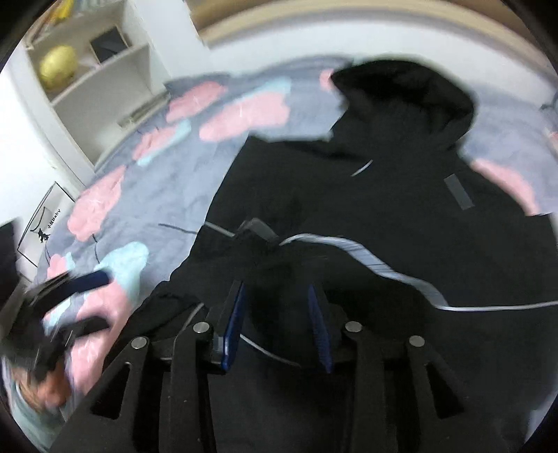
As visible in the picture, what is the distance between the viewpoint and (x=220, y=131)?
441mm

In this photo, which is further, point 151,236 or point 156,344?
point 151,236

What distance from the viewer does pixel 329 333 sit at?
0.254ft

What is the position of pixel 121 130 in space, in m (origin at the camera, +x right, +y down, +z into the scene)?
(-0.773, -0.502, 0.764)

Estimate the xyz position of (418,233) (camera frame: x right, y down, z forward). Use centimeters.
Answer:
(14.0, 0.2, 18.4)

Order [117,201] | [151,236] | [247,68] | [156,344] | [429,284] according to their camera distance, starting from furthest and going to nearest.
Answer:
[247,68]
[117,201]
[151,236]
[429,284]
[156,344]

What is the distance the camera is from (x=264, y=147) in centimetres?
28.0

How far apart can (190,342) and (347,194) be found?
0.699ft

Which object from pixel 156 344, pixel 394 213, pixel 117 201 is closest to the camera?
pixel 156 344

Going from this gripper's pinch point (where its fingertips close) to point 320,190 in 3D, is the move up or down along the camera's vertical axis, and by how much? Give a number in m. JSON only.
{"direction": "up", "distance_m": 0.085}

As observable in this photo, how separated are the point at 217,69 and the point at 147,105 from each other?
1.212ft

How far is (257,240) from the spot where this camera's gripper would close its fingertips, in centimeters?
9.9

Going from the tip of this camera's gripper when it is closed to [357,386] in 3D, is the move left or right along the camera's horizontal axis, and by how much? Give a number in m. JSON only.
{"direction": "right", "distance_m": 0.022}

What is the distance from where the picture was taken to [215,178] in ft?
1.152

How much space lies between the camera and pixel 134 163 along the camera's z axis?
0.533m

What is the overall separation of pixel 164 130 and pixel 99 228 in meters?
0.411

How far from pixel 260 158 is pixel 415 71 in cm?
33.1

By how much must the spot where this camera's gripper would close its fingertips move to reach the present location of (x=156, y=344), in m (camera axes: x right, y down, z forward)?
(-0.051, 0.009, -0.060)

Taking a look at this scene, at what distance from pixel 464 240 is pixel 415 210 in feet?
0.219

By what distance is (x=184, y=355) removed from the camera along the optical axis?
61 millimetres

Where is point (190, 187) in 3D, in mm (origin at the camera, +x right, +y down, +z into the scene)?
(-158, -79, 358)

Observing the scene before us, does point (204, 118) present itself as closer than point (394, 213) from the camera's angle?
No

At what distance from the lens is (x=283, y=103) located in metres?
0.445

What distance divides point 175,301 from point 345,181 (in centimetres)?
24.3

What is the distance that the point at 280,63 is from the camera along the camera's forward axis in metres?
0.598

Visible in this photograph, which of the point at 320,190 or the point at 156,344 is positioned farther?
the point at 320,190

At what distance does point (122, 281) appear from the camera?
10.69 inches
